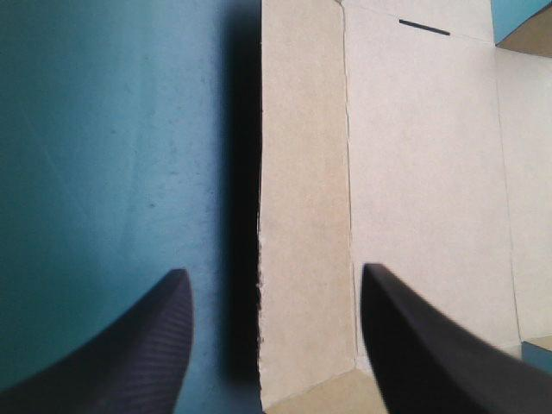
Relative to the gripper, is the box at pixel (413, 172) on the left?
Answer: No.
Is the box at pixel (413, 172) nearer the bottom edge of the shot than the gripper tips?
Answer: No.
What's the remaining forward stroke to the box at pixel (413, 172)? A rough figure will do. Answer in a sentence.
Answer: For the fingertips to be even with the box at pixel (413, 172), the arm must advance 24cm.
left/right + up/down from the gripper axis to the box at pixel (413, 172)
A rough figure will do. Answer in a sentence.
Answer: In the tool frame, pointing the fingers straight at the box at pixel (413, 172) calls for a shift of 12cm right and 4cm down.
